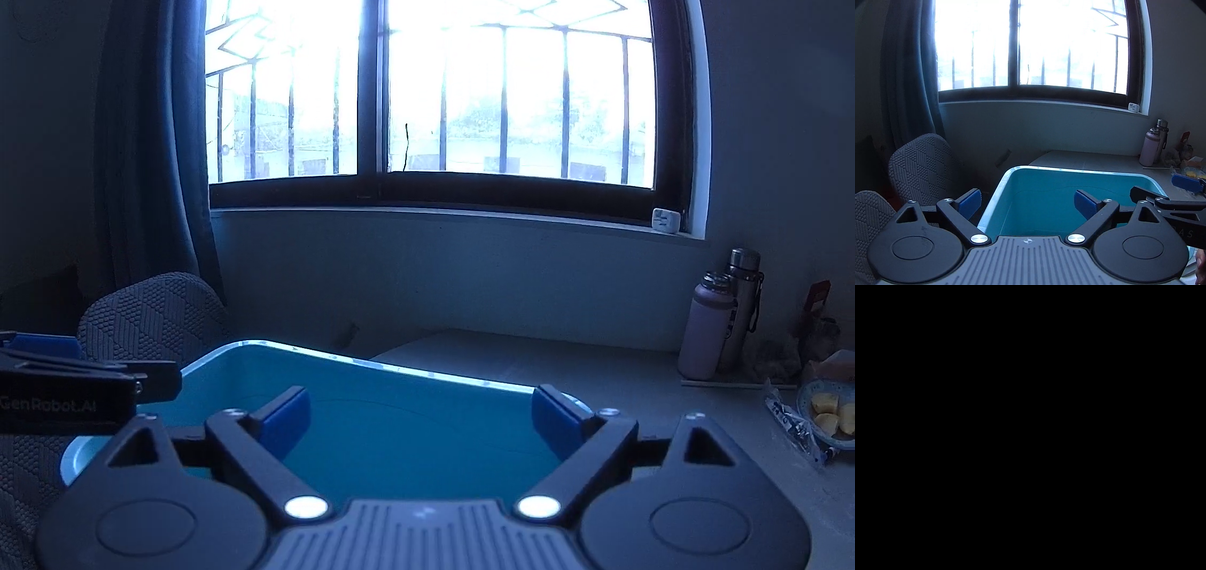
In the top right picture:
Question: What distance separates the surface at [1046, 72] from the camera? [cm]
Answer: 83.6 cm

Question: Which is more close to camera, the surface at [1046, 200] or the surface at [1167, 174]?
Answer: the surface at [1046, 200]

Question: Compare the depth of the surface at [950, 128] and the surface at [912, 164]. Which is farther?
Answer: the surface at [950, 128]

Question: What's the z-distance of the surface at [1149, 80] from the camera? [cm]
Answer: 62.7 cm

